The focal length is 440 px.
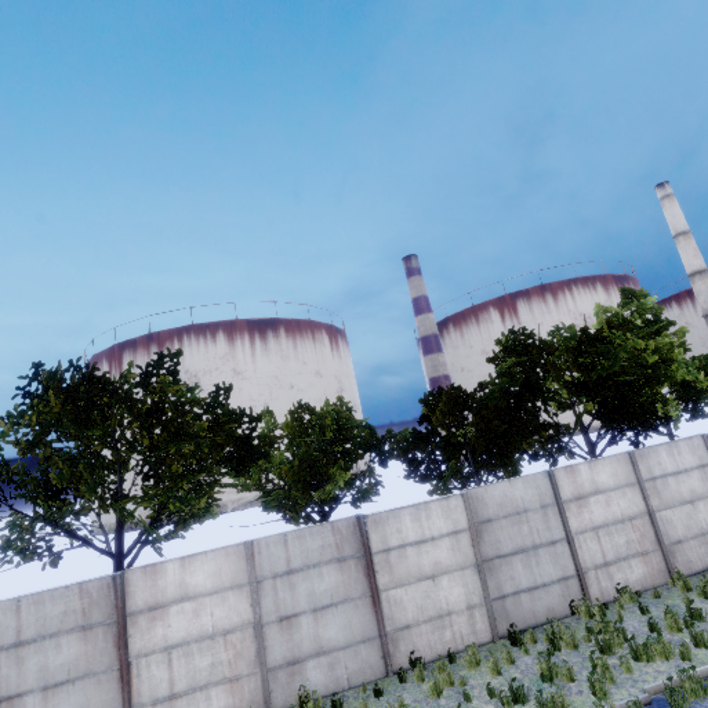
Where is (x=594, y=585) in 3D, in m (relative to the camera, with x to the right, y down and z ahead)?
(6.68, 6.47, 12.55)

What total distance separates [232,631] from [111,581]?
3003 mm

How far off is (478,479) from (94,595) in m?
13.1

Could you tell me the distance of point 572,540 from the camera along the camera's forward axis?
12.7 metres

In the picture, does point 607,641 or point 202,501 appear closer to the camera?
point 607,641

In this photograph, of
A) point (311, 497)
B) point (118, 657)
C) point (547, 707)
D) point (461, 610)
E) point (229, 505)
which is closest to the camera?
point (547, 707)

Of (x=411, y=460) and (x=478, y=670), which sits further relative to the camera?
(x=411, y=460)

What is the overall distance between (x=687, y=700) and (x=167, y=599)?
34.7 feet

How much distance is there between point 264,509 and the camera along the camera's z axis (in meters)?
18.1

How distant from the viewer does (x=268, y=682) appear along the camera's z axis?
1045cm

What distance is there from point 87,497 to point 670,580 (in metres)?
15.8

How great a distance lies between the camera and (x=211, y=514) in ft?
43.5

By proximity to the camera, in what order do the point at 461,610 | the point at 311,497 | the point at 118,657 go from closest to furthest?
the point at 118,657, the point at 461,610, the point at 311,497

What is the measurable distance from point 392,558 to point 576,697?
14.8 ft

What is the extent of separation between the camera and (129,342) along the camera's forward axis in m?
75.4

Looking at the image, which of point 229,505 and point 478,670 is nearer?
point 478,670

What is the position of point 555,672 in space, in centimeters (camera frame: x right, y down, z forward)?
(422, 669, 951)

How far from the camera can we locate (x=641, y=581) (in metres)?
12.8

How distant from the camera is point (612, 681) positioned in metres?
9.00

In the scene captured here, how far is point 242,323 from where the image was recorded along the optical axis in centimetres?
7612

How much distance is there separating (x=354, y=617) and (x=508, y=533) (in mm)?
4724

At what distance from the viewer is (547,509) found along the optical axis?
12.8 meters

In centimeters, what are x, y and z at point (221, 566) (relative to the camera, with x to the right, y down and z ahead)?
(-321, 514, 1087)
